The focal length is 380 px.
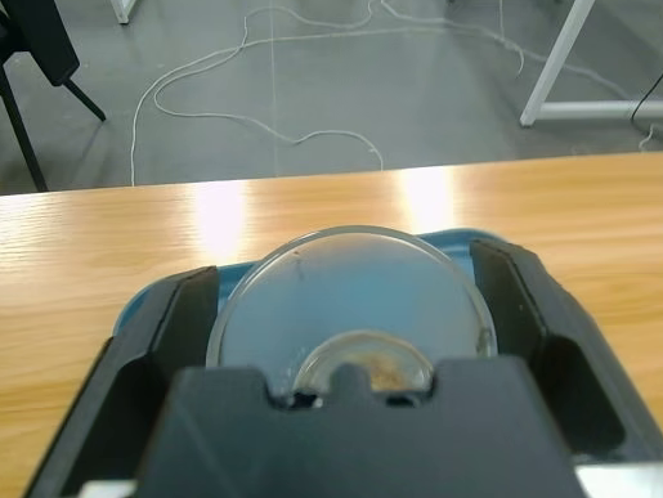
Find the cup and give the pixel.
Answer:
(352, 292)

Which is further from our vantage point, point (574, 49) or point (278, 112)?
point (574, 49)

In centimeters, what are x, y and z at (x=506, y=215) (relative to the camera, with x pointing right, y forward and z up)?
(12.3, 26.9, 2.3)

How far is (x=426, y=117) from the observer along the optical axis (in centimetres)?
162.3

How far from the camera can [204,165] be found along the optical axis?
142.9 cm

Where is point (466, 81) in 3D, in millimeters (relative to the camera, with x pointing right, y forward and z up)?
(611, 1802, 751)

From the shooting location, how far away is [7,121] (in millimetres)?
1552

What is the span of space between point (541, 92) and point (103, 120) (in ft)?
5.55

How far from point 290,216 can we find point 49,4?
4.430ft

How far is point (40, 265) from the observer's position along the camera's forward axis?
0.24m

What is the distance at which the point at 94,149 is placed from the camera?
1475mm

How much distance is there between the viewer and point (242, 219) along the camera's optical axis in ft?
0.88

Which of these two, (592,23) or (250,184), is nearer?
(250,184)

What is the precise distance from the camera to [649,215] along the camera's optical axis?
0.27 m

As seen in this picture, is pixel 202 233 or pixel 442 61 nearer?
pixel 202 233

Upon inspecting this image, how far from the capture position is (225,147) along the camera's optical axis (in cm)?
149.1

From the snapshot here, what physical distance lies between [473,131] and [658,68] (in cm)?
118.1

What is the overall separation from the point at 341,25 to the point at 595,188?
2155mm
